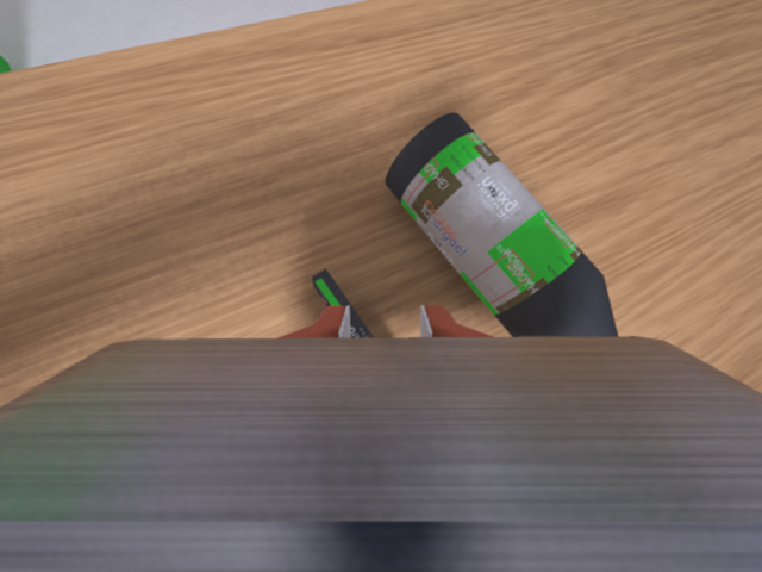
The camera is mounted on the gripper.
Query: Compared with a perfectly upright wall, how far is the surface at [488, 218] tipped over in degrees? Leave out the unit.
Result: 62
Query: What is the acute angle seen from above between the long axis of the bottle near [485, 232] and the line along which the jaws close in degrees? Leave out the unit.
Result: 52
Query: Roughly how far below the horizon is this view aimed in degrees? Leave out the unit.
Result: 72
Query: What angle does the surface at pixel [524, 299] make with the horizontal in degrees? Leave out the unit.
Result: 54
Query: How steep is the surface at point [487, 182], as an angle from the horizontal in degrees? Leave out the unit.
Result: 5
